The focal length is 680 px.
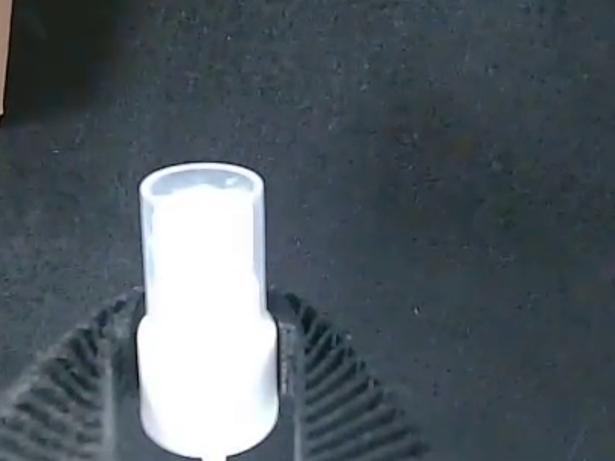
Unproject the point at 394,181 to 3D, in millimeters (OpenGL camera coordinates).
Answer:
(28, 16, -226)

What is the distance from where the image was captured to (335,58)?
225 millimetres

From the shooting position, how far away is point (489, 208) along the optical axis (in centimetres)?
23.7

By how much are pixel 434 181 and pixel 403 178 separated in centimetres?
1.3

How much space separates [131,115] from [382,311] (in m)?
0.10

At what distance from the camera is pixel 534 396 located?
24.7 centimetres

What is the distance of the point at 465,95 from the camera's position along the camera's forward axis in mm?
232

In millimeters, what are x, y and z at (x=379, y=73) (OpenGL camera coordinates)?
(23, 52, -227)

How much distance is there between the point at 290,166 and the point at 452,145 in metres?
0.06

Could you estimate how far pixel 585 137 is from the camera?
24.0cm

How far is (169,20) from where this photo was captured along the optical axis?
212 mm

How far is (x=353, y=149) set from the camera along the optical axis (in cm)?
22.4

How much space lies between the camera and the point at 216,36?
21.4cm

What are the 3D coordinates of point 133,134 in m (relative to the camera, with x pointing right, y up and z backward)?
(-0.055, 0.030, -0.213)

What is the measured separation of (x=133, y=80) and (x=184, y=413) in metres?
0.13

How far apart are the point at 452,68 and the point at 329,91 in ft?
0.14

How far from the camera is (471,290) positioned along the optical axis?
0.24m

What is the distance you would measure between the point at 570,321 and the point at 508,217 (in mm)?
43
